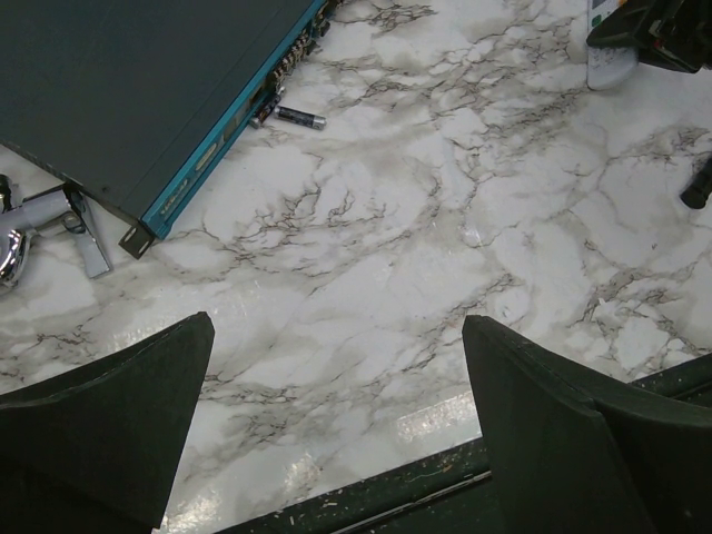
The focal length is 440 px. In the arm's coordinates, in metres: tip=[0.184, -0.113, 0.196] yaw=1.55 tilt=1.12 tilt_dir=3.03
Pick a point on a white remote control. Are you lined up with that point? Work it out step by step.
White remote control: pixel (612, 66)
Spot straight below the gripper: (305, 353)
Gap right in the picture: about 0.285 m
Gap up in the picture: about 0.272 m
Picture right, in the arm's axes = (cos(yaw), sin(yaw)) = (cos(1.55), sin(1.55)) = (0.021, 1.000)
Picture up, in the arm's axes = (-sin(yaw), cos(yaw)) = (-1.000, 0.021)
Move = gap right * picture right + gap up * picture up = 0.285 * (0.021, 1.000) + 0.272 * (-1.000, 0.021) = (-0.266, 0.291) m
Goal = tip + move = (0.184, -0.113) + (-0.266, 0.291) = (-0.082, 0.178) m
Length of the move = sqrt((-0.266)^2 + 0.291^2) = 0.394 m
Lined up (within 0.02 m)? 0.394 >= 0.02, so no
